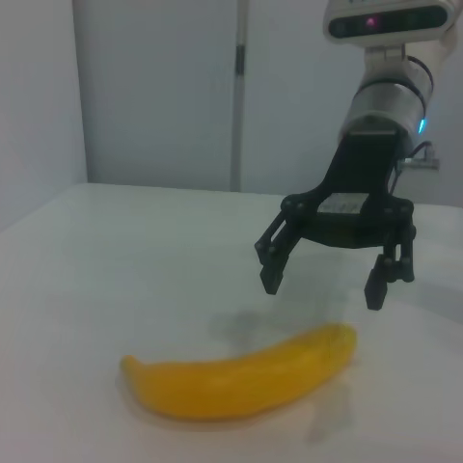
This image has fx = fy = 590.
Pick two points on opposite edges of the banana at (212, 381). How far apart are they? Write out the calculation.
Physical size ~ 16.2 cm
Opposite edges: (135, 394), (349, 360)
Size in pixels = sqrt((349 - 135)**2 + (394 - 360)**2) = 217 px
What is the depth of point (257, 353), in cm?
43.5
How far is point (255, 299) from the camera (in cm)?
55.0
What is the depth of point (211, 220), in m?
0.753
